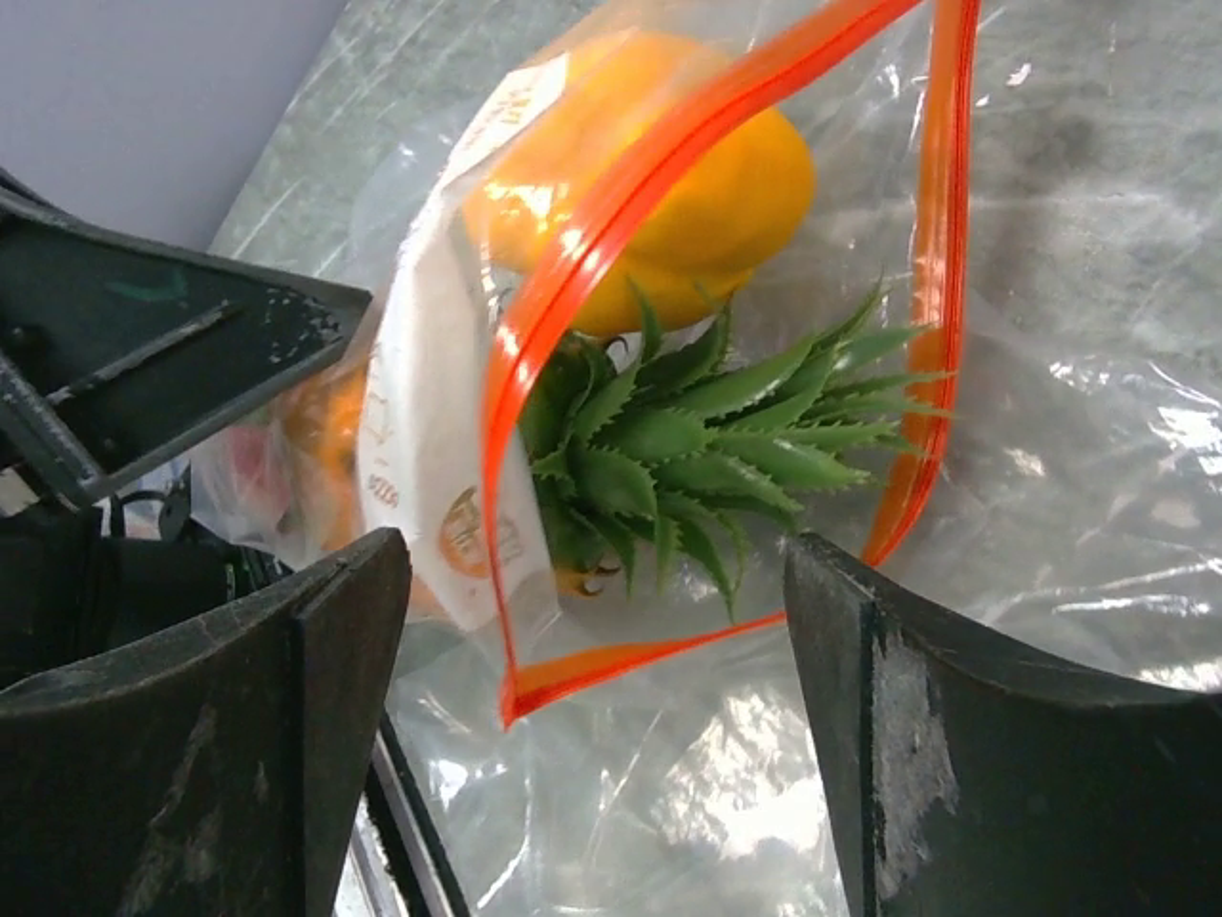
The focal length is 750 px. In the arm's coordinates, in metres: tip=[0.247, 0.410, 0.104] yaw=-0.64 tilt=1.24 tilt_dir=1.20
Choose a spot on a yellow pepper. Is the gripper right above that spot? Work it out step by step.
Yellow pepper: pixel (736, 209)
Where the gripper would land: (806, 578)
Offset right in the image ≈ 0.023 m, after correcting for the viewing angle (in raw pixels, the point is left of the landing spot)
Offset up in the image ≈ 0.073 m
Image right, in the arm's axes = (cos(yaw), sin(yaw)) = (cos(-0.64), sin(-0.64)) = (0.802, -0.597)
Image up, in the arm's axes = (-sin(yaw), cos(yaw)) = (0.597, 0.802)
Move = offset right · image right + offset up · image up = 0.023 · (0.802, -0.597) + 0.073 · (0.597, 0.802) = (0.062, 0.045) m
Target = tip + move = (0.247, 0.410) + (0.062, 0.045) = (0.309, 0.455) m
Length of the move = √(0.062² + 0.045²) = 0.077 m
Lined up (within 0.02 m)? 0.077 ≥ 0.02, so no
